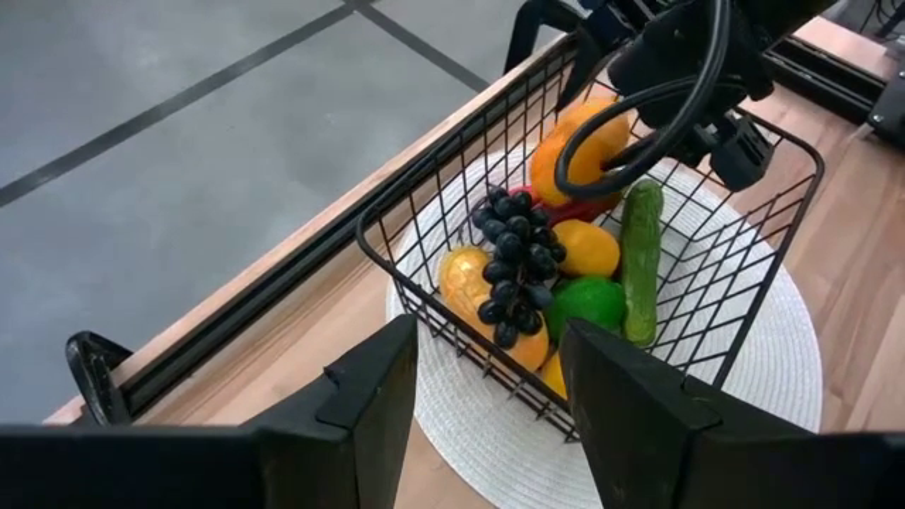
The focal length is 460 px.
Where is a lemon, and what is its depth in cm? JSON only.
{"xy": [586, 248], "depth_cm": 37.1}
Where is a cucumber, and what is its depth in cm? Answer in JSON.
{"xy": [642, 262], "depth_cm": 38.1}
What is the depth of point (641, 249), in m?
0.39
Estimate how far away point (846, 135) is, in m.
0.53
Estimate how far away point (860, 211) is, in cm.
47.8
